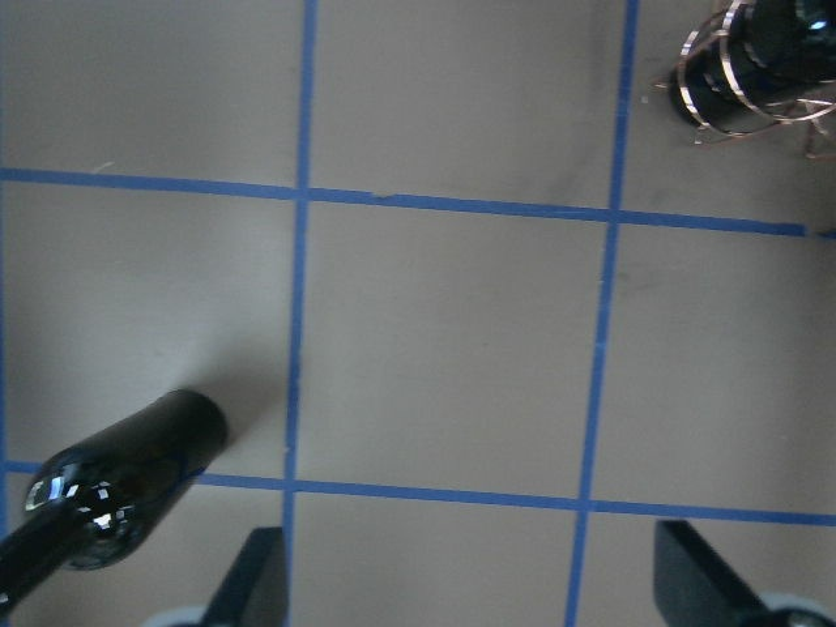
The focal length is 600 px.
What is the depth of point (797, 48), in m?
0.313
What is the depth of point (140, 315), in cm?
48.3
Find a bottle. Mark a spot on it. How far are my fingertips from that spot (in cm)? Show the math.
Where the fingertips would meet: pixel (466, 536), depth ≈ 16.0 cm
Bottle: pixel (97, 497), depth ≈ 33.0 cm
Forward = object depth - fingertip depth = 33.0 - 16.0 = 17.0 cm
Right of the fingertips ≈ -19.1 cm
Down from the fingertips ≈ 4.3 cm
Distance = √(forward² + right² + down²) = √(17.0² + (-19.1)² + 4.3²) = 25.9 cm
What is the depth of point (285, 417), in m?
0.495
